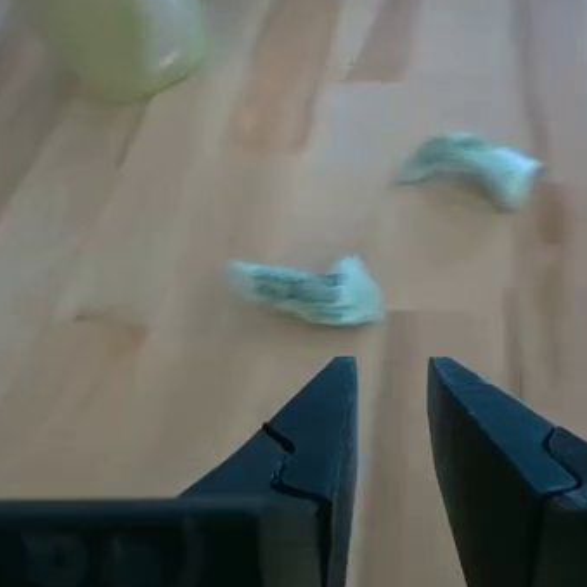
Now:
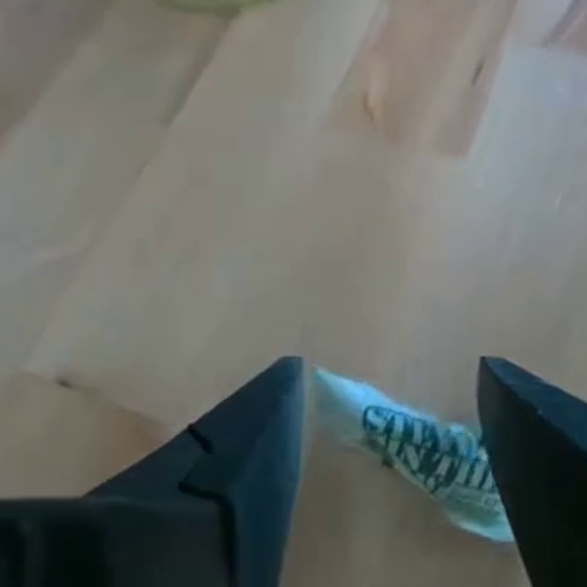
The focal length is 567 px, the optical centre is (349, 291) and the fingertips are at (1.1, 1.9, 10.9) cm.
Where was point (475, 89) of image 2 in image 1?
[308, 113]
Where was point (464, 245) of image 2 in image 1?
[310, 195]
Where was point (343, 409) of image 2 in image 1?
[242, 276]
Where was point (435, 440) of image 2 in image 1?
[292, 278]
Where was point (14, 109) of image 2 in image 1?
[16, 174]
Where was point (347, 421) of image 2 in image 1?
[244, 282]
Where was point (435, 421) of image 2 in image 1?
[294, 271]
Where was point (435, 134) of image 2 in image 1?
[287, 142]
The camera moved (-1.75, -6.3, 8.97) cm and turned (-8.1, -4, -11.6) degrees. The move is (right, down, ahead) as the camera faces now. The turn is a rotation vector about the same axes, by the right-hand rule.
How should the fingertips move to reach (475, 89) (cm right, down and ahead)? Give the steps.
Match in image 1: (308, 113)
Lens distortion: small
Corrected for the turn = (308, 113) rotated by (8.1, 4, 11.6) degrees = (393, 20)
Shift in x = 393 - 475 = -82 px
Pixels from centre = 393 - 349 = 44 px
Depth = (focal length * move right - pixels from centre * move ahead) / shift = (567 * (-1.75) - 44 * 8.97) / (-82) = (-992.25 - 394.68) / (-82) = -1386.93 / (-82) = 16.9 cm
Right of the camera = (x - centre x) * depth / focal length = (475 - 349) * 16.9 / 567 = 3.8 cm
Down from the camera = (y - centre y) * depth / focal length = (89 - 291) * 16.9 / 567 = -6.0 cm
Offset = (right, down, depth) - fingertips = (3.8, -6.0, 16.9) - (1.1, 1.9, 10.9) = (2.7, -7.9, 6.0) cm
Between the fingers? no
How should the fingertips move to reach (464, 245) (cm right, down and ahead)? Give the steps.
Match in image 1: (310, 195)
Lens distortion: small
Corrected for the turn = (310, 195) rotated by (8.1, 4, 11.6) degrees = (378, 109)
Shift in y = 109 - 245 = -136 px
Pixels from centre = 109 - 291 = -182 px
Depth = (focal length * move down - pixels from centre * move ahead) / shift = (567 * (-6.3) - (-182) * 8.97) / (-136) = (-3572.1 - (-1632.54)) / (-136) = -1939.56 / (-136) = 14.3 cm
Right of the camera = (x - centre x) * depth / focal length = (464 - 349) * 14.3 / 567 = 2.9 cm
Down from the camera = (y - centre y) * depth / focal length = (245 - 291) * 14.3 / 567 = -1.2 cm
Offset = (right, down, depth) - fingertips = (2.9, -1.2, 14.3) - (1.1, 1.9, 10.9) = (1.8, -3.1, 3.4) cm
Between the fingers? no
